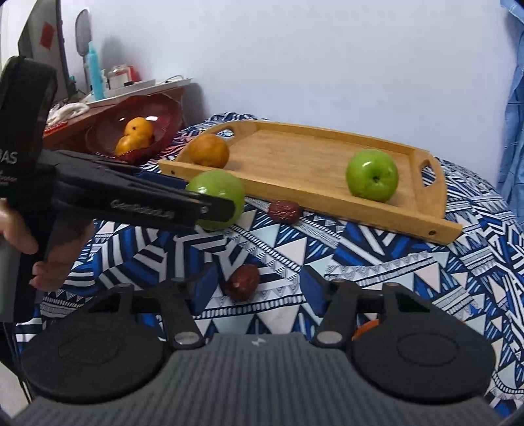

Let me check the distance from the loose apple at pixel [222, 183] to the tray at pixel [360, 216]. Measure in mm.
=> About 133 millimeters, straight-line.
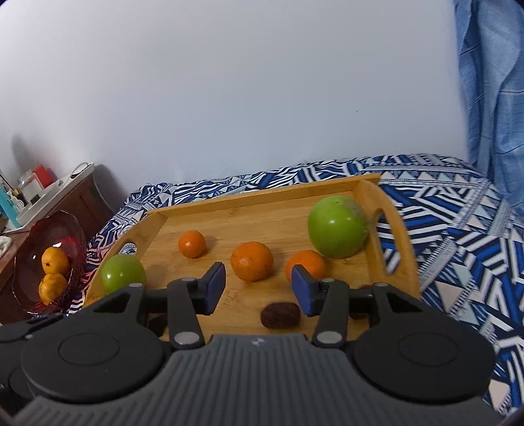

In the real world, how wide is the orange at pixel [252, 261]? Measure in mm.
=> Best guess: 41 millimeters.
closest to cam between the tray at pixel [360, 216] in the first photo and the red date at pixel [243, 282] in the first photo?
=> It's the red date.
